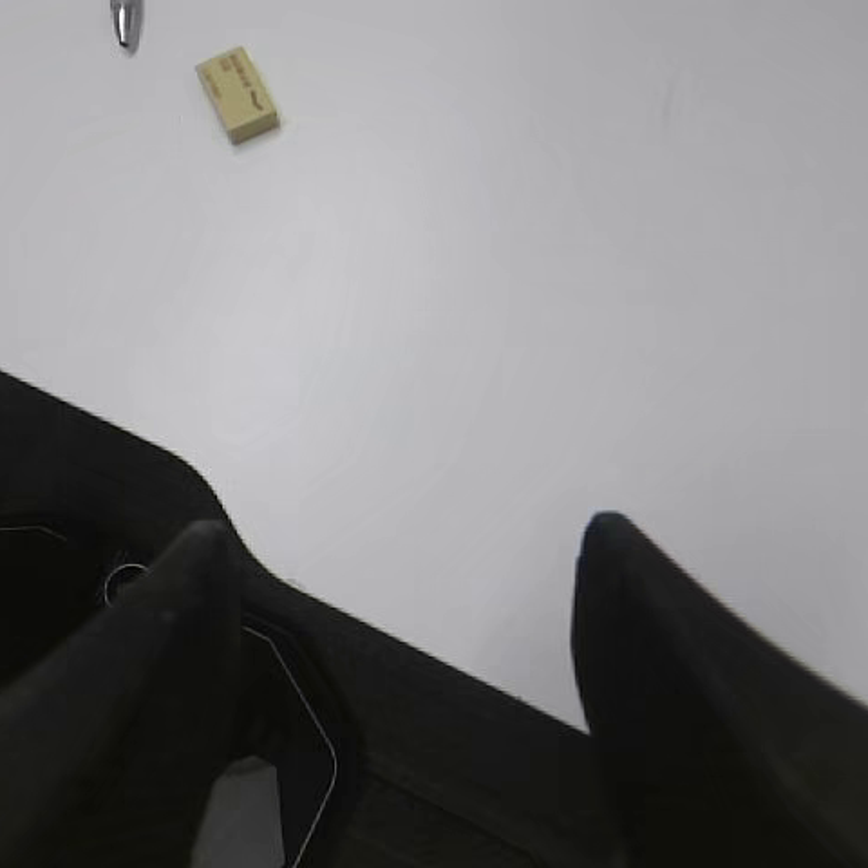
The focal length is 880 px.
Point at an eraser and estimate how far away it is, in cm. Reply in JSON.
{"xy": [237, 94], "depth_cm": 34.7}
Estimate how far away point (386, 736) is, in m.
0.96
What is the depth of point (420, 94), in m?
0.36
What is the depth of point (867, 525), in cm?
32.3
